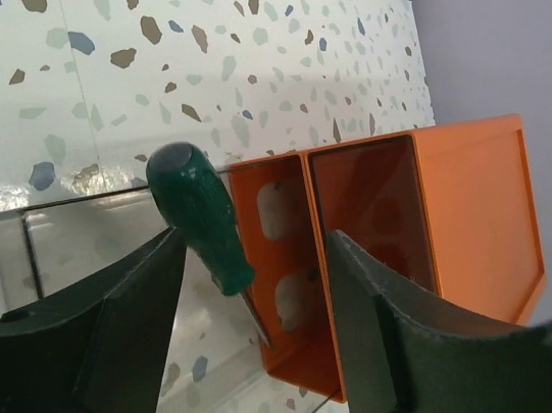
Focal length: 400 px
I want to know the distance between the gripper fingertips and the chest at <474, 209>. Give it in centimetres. 17.2
